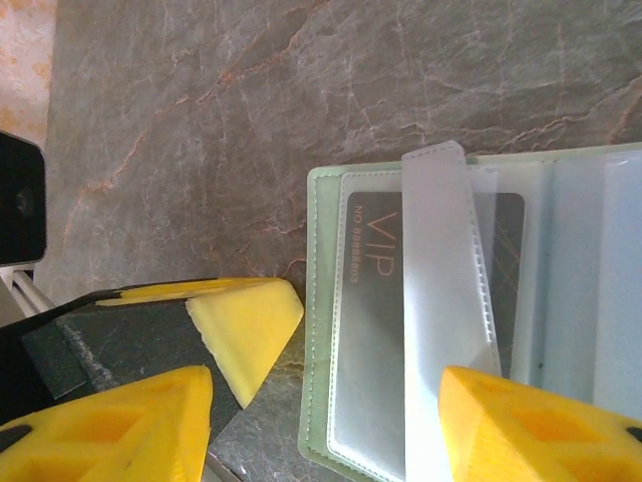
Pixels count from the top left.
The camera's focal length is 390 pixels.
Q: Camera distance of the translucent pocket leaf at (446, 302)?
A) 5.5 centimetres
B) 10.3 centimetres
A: B
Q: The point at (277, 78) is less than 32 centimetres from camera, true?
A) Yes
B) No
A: A
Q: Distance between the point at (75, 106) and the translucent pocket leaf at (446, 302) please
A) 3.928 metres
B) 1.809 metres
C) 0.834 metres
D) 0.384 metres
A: D
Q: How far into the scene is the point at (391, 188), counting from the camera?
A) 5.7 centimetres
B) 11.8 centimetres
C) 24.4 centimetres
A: B
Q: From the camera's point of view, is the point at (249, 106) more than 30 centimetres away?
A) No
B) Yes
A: A
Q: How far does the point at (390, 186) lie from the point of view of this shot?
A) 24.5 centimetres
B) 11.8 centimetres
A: B
